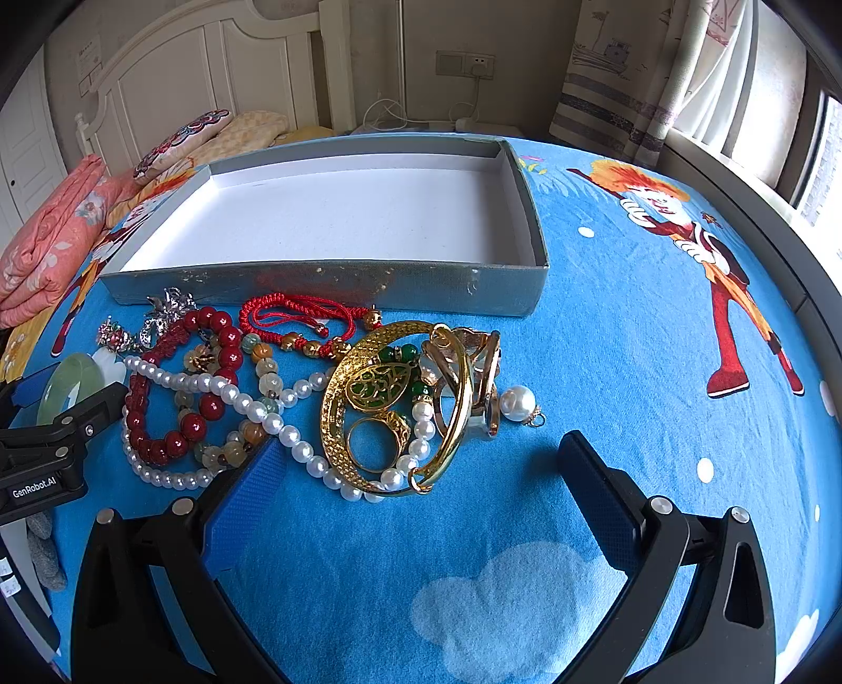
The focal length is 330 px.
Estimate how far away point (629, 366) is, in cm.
13.3
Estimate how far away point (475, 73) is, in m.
0.711
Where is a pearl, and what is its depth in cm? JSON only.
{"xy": [519, 400], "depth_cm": 11.4}
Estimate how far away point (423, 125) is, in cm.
77.4
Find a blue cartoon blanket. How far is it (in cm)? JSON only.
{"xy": [659, 343], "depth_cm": 14.1}
